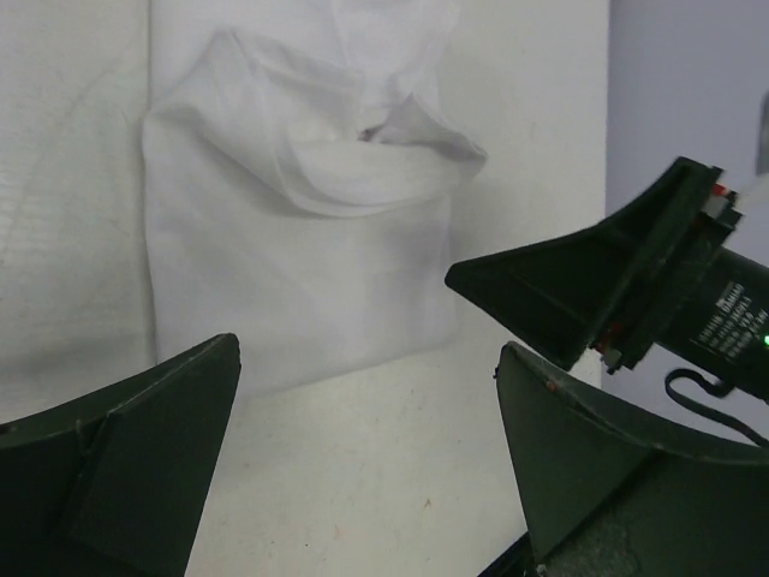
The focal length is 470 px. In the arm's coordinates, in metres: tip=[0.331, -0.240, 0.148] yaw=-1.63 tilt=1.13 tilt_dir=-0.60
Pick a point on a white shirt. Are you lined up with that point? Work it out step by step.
White shirt: pixel (300, 241)
Where the gripper would land if lowered straight down: (189, 327)
Gap right in the image ≈ 0.066 m
Gap up in the image ≈ 0.048 m
Image right, in the arm's axes = (cos(yaw), sin(yaw)) = (cos(-1.63), sin(-1.63)) = (-0.059, -0.998)
Image up, in the arm's axes = (-sin(yaw), cos(yaw)) = (0.998, -0.059)
Move = gap right × image right + gap up × image up = 0.066 × (-0.059, -0.998) + 0.048 × (0.998, -0.059) = (0.044, -0.069) m
Goal = tip + move = (0.331, -0.240) + (0.044, -0.069) = (0.375, -0.309) m
Distance to move = √(0.044² + (-0.069)²) = 0.082 m
Lined up (within 0.02 m)? 0.082 ≥ 0.02, so no
